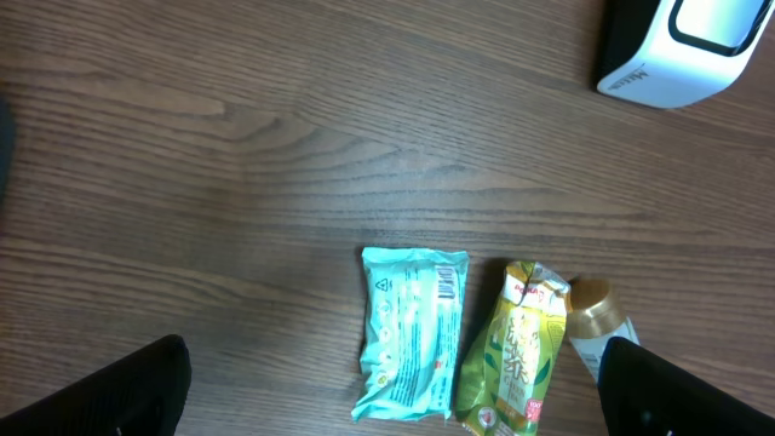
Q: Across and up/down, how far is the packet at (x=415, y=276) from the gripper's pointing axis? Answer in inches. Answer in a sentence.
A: Aligning the claw with the packet at (x=415, y=276) in the tool frame takes 0.8 in right and 3.6 in down.
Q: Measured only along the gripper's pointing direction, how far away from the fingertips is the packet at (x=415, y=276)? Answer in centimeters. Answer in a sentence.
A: The packet at (x=415, y=276) lies ahead of the gripper tips, along the gripper axis, by 17.0 cm.
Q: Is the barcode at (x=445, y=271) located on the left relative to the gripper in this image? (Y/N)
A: N.
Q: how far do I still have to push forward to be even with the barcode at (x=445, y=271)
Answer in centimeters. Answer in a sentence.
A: The forward offset of the barcode at (x=445, y=271) from the gripper's fingertips along the tool axis is 17.8 cm.
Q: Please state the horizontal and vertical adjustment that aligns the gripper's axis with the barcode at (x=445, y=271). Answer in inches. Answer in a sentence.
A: To center the barcode at (x=445, y=271) on the tool axis, the gripper moves 1.6 in right and 3.7 in down.
